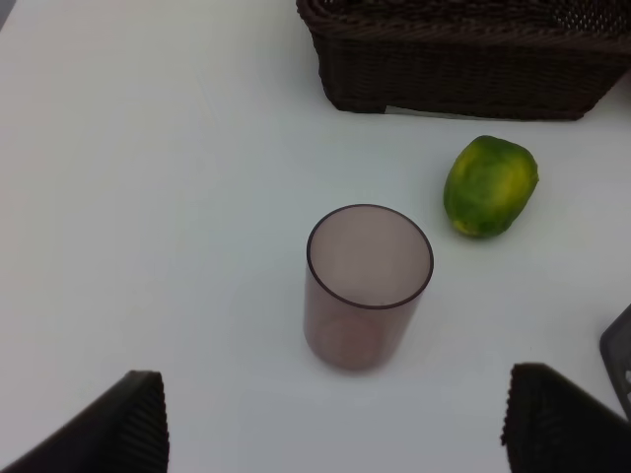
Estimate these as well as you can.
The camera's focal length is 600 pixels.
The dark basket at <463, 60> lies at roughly 0.478 m from the camera.
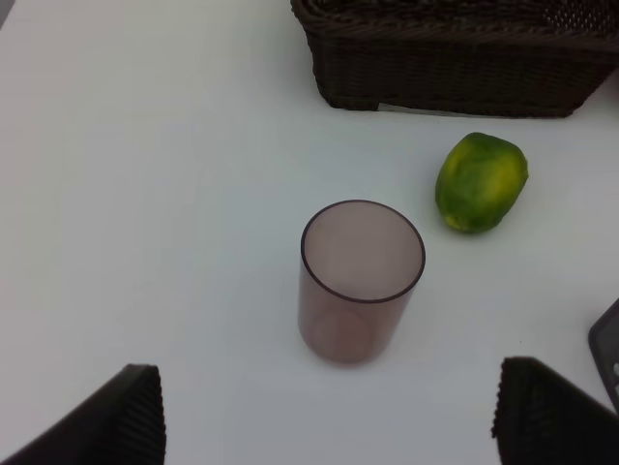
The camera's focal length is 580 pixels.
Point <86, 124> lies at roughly 0.502 m from the camera.
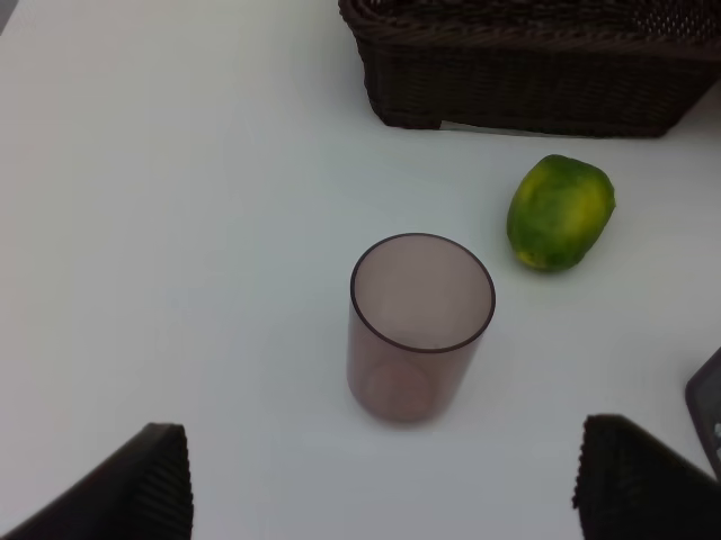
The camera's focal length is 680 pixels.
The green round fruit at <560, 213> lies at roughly 0.428 m from the camera.
